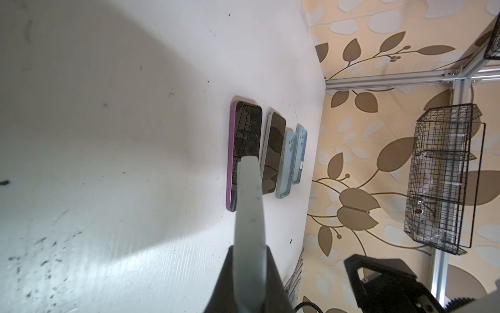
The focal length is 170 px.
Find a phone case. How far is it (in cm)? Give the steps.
Location: (287, 150)
Opposite edges: (281, 198), (292, 132)
Apparent size = √((292 - 281)² + (198 - 132)²) = 67 px
Real size ≈ 15.7 cm
Distance = focal length · real size / apparent size = 170 · 15.7 / 67 = 39.8 cm
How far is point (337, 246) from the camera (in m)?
0.704
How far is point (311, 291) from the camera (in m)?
0.734
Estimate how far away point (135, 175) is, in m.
0.140
